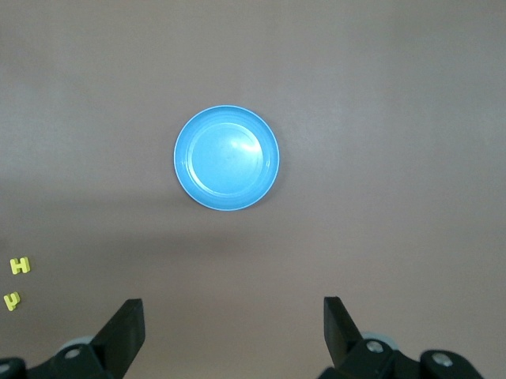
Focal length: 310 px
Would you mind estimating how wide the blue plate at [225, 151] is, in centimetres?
20 centimetres wide.
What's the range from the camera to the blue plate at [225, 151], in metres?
About 0.59 metres.
